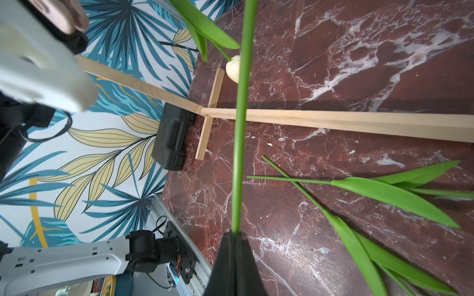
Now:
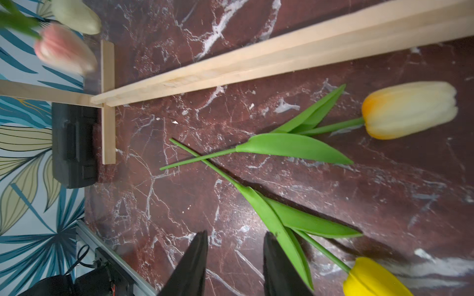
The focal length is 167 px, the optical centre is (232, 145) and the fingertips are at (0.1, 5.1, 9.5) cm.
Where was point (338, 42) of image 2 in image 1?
[461, 131]
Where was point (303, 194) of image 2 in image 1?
[394, 239]
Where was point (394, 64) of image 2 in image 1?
out of view
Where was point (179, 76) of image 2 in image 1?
[295, 116]
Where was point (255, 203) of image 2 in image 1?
[342, 232]
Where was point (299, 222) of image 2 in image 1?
[388, 262]
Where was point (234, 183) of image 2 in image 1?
[321, 209]
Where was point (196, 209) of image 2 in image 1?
[275, 219]
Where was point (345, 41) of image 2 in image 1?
[469, 132]
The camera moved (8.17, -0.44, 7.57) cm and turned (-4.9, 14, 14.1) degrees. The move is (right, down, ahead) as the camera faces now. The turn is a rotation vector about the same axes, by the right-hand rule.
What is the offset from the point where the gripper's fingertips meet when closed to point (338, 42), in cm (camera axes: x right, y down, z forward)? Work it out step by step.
In image 1: (461, 131)
Lens distortion: small, but non-square pixels can throw off triangulation
Depth by eye ~ 11.9 cm
Right of the camera ~ 7.5 cm
Down from the camera ~ -6.9 cm
Offset = (right, down, depth) - fingertips = (7.5, -6.9, 11.9) - (0.1, 5.1, 9.5) = (7.4, -12.0, 2.4) cm
Between the fingers? no
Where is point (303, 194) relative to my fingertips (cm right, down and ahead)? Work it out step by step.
In image 1: (394, 239)
Lens distortion: small
Without the rotation = (394, 239) rotated by (4.9, -14, -14.1) degrees = (338, 178)
Disparity in x = 338 - 303 = 35 px
Pixels from centre = 338 - 232 = 106 px
Depth = (focal length * move right - pixels from centre * move ahead) / disparity = (167 * 8.17 - 106 * 7.57) / 35 = (1364.39 - 802.42) / 35 = 561.97 / 35 = 16.1 cm
Right of the camera ~ 6.8 cm
Down from the camera ~ 4.4 cm
Offset = (right, down, depth) - fingertips = (6.8, 4.4, 16.1) - (0.1, 5.1, 9.5) = (6.7, -0.7, 6.6) cm
Between the fingers? no
